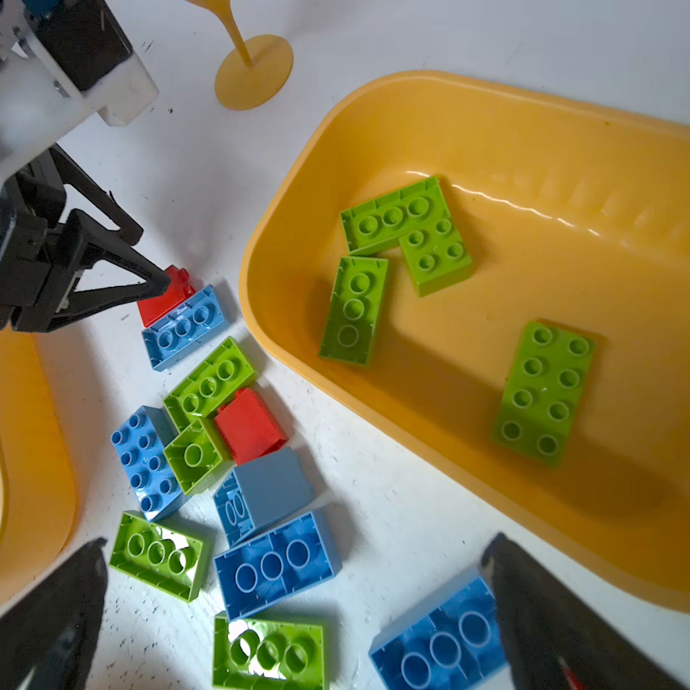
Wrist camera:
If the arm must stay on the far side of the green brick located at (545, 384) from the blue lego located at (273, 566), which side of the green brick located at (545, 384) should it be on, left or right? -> right
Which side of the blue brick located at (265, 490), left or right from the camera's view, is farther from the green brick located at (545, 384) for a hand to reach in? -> left
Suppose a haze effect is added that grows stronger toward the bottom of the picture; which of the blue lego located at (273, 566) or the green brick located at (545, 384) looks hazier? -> the blue lego
